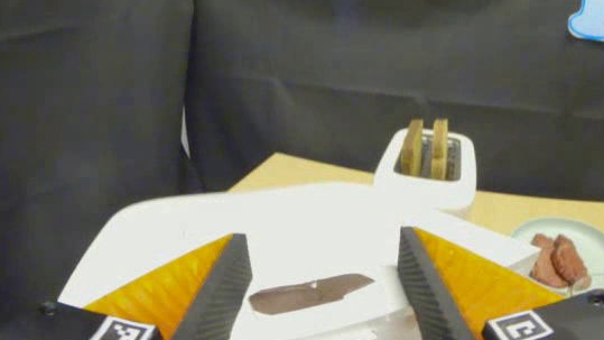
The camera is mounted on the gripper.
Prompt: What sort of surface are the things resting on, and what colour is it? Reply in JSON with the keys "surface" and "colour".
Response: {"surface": "table", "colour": "light wood or tan"}

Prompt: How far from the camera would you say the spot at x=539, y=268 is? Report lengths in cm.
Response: Roughly 48.3 cm from the viewpoint.

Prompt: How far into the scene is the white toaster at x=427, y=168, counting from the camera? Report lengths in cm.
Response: Looks like 49.4 cm.

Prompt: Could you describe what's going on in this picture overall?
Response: A gripper with orange and dark grey fingers reaches in from the bottom of the view, towards a large white object with a dark brown patch on it. Behind it, a white toaster with two brown slices sticking out stands on a light tan table, and a pale green plate holding reddish-brown pieces is on the right. Dark cloth hangs across the background.

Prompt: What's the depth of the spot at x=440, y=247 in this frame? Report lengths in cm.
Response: Roughly 13.9 cm.

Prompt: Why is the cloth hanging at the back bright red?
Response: The cloth at the back isn't red; it's black or very dark grey.

